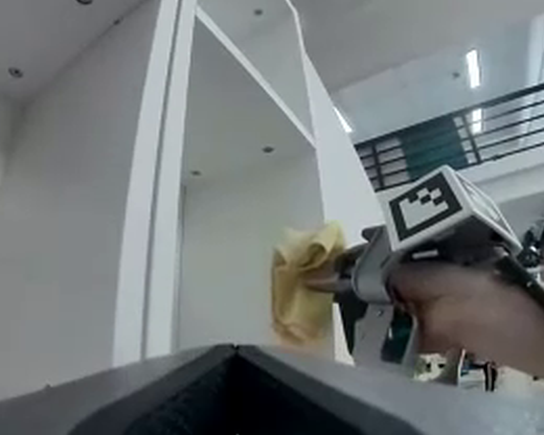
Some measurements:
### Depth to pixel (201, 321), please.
17.4 in

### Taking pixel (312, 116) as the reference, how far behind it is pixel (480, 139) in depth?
121.4 in

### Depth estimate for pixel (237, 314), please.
16.5 in

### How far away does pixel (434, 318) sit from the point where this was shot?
8.4 in

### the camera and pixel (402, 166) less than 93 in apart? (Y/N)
N

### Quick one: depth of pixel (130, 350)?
4.8 in

